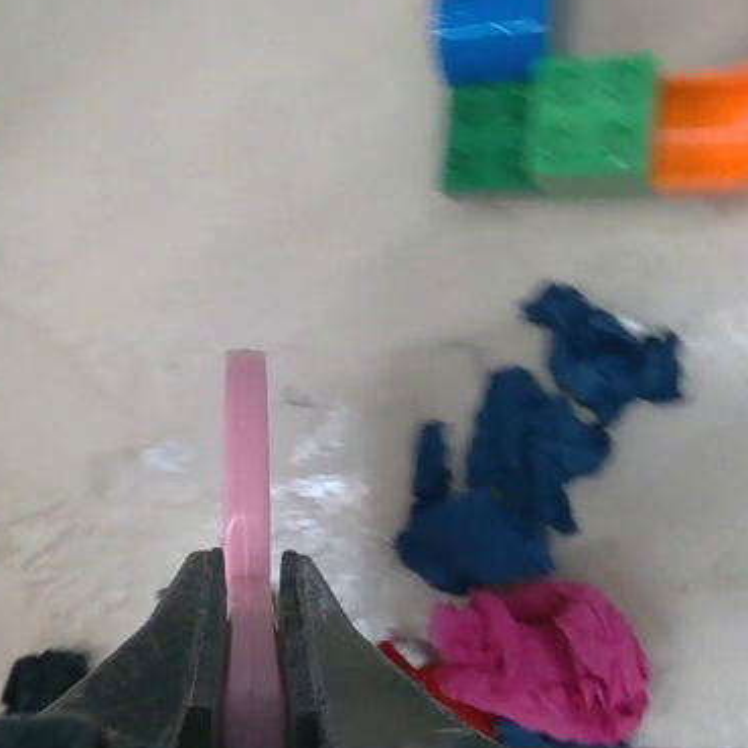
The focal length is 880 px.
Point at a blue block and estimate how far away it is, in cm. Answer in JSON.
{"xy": [483, 19], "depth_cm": 25.5}
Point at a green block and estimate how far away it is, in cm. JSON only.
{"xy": [596, 94], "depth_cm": 24.2}
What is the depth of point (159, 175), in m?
0.374
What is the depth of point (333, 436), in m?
0.345
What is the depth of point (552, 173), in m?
0.250
